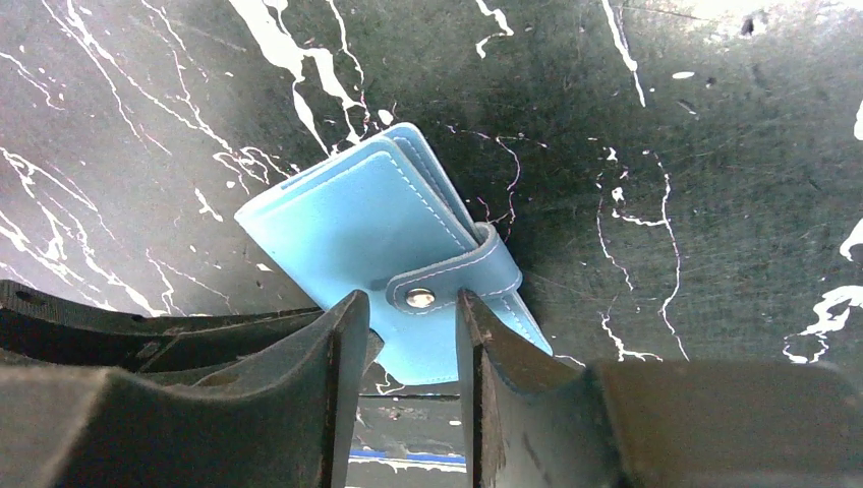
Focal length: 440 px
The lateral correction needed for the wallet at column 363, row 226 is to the left.
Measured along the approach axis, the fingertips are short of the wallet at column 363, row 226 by 1.1 centimeters.
